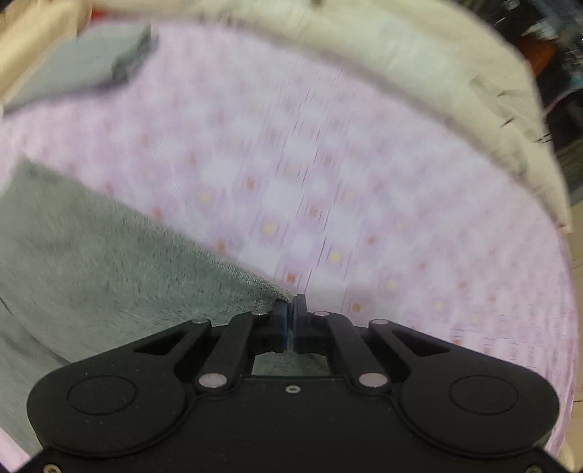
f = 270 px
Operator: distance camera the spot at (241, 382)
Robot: ~62 mm
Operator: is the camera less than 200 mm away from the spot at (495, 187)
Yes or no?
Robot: no
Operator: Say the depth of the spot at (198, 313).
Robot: ~175 mm
